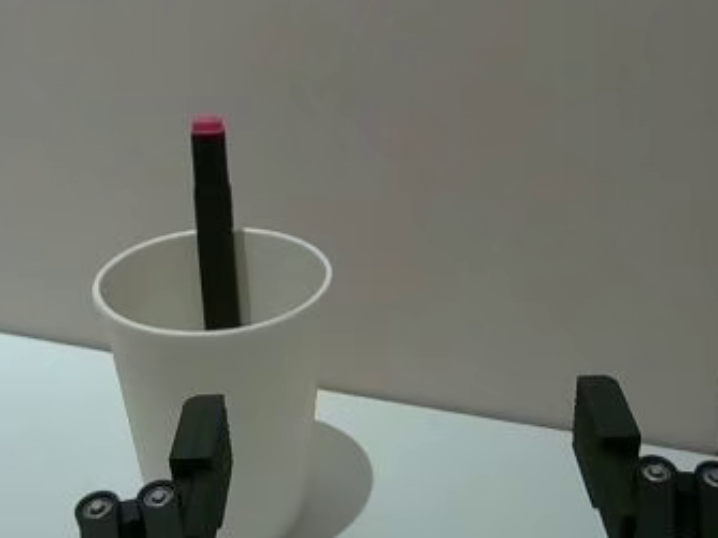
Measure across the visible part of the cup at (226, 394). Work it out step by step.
True size ≈ 7.2 cm
Edge pixels: (120, 381), (314, 405)
Size in the image = √((314 - 120)² + (405 - 381)²) = 195 px
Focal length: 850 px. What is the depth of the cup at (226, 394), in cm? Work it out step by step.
Distance from the camera = focal length · true size / size in the image = 850 · 7.2 / 195 = 31.4 cm
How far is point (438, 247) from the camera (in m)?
0.402
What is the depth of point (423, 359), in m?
0.426
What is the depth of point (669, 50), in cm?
34.0
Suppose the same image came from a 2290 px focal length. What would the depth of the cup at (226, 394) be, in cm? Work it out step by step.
Distance from the camera = focal length · true size / size in the image = 2290 · 7.2 / 195 = 84.6 cm
